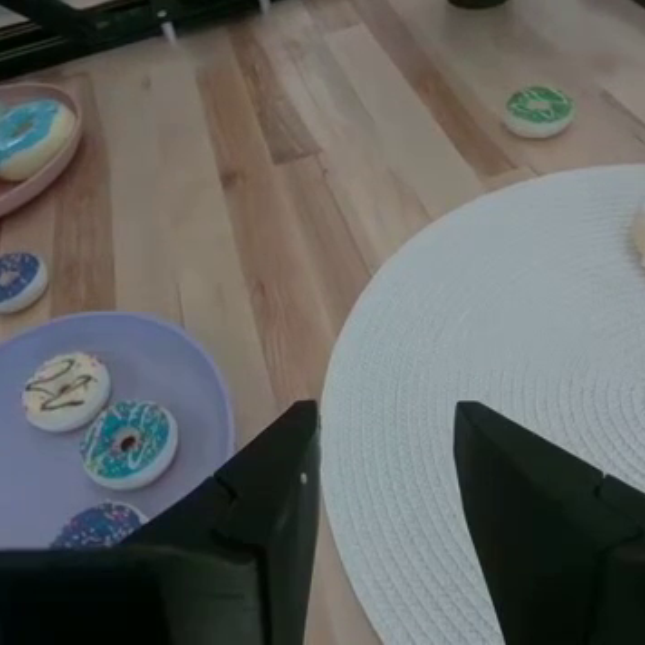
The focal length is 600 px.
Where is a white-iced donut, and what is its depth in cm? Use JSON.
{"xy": [69, 383], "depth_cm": 32.8}
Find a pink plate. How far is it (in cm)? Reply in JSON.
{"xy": [6, 194], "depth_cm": 45.8}
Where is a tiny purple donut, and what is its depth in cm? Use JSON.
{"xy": [102, 526], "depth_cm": 27.5}
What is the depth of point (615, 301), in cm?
33.0
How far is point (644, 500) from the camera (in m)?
0.069
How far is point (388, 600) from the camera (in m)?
0.253
